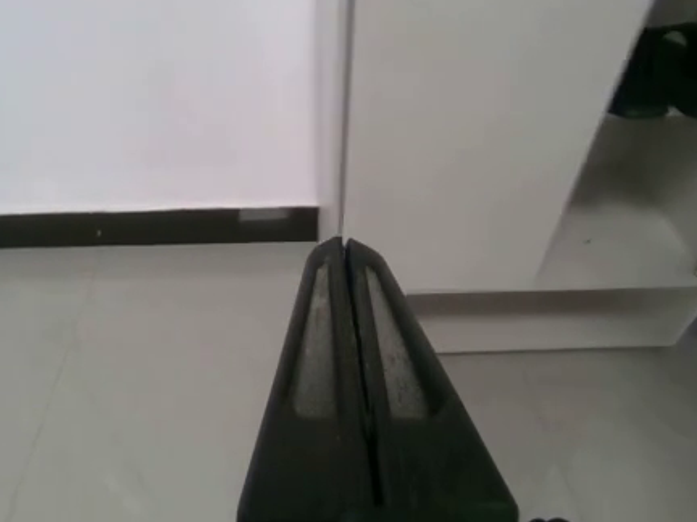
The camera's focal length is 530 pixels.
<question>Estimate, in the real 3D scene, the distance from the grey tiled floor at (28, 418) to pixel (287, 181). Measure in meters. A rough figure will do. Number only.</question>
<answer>0.45</answer>
